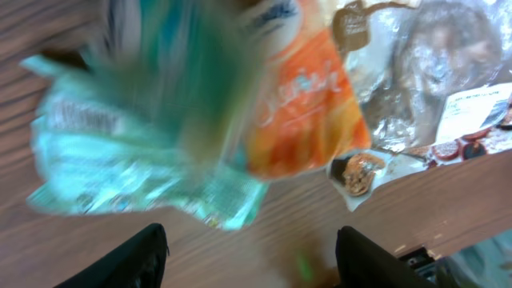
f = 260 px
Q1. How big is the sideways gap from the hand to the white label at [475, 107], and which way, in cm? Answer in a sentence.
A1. The arm's lateral step to align the jaws with the white label at [475, 107] is 13.7 centimeters to the right.

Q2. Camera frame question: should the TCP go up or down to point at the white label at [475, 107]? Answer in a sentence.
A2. As shown by the wrist cam, the gripper reaches the white label at [475, 107] in aim by moving up.

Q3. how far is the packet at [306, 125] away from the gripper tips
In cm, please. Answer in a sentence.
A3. Measured from the fingertips, the packet at [306, 125] is 5.0 centimeters away.

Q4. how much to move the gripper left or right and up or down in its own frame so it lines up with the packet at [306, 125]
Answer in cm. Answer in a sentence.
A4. The in-plane displacement from the gripper axis to the packet at [306, 125] amounts to 2.2 centimeters to the right and 3.2 centimeters up.

